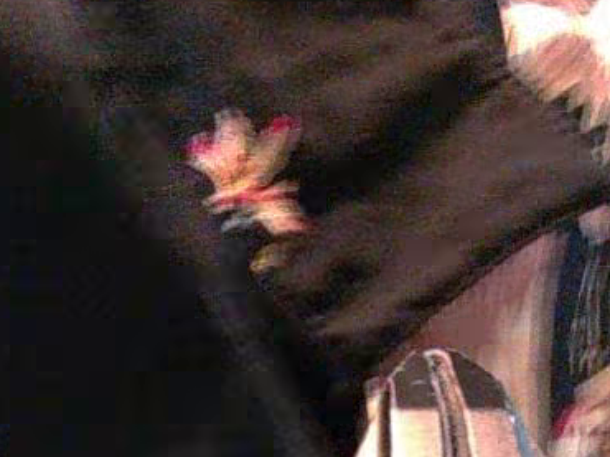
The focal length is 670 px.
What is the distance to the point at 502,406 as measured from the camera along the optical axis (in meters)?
0.083

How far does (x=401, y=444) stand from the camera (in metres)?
0.078

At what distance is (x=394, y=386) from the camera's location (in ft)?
0.300

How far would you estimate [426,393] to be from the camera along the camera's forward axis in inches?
3.47

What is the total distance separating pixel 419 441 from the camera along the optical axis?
0.078 m
